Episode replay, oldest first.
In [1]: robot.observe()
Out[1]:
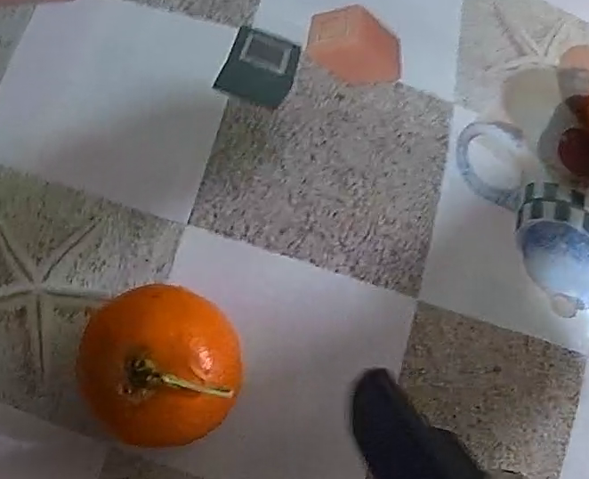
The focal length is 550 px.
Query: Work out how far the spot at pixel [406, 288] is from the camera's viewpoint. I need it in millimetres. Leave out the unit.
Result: 149
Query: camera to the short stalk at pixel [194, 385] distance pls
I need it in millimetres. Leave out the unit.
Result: 104
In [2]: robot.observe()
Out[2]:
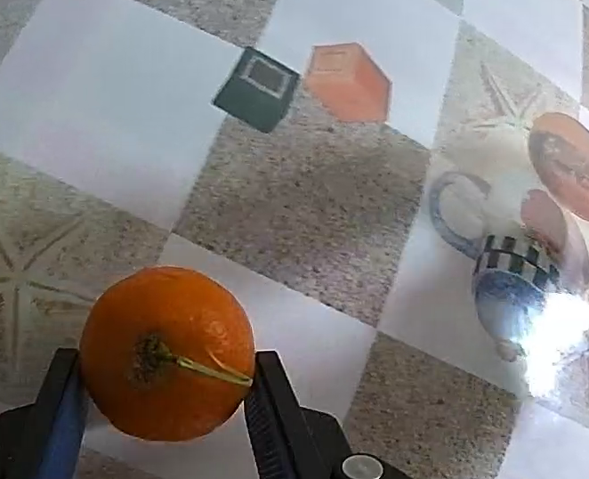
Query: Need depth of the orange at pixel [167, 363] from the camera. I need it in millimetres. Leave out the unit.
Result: 93
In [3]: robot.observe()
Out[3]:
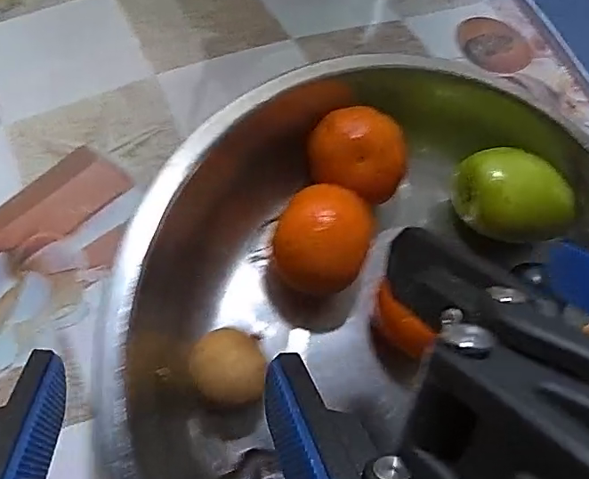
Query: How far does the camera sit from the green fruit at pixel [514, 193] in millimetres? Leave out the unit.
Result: 196
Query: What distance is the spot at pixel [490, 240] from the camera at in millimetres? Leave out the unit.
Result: 221
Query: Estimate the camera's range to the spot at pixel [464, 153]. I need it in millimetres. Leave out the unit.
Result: 227
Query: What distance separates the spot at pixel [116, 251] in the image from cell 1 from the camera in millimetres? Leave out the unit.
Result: 136
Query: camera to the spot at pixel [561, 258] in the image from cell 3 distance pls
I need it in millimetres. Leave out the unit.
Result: 153
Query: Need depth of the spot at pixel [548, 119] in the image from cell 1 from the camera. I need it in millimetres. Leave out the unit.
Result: 170
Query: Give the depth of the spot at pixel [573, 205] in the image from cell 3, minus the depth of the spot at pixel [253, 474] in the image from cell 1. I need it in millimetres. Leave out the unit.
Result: 75
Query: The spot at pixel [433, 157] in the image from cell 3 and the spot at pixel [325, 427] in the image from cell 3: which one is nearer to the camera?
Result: spot at pixel [325, 427] in the image from cell 3
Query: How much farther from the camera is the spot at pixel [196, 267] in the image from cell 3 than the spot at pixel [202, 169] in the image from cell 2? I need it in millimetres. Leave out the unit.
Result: 28
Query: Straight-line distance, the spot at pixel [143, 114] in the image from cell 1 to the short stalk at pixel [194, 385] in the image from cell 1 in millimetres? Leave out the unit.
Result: 79
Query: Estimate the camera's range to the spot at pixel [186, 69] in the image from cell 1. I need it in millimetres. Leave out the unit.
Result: 149
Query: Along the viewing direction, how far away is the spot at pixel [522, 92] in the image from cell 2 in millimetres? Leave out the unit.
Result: 198
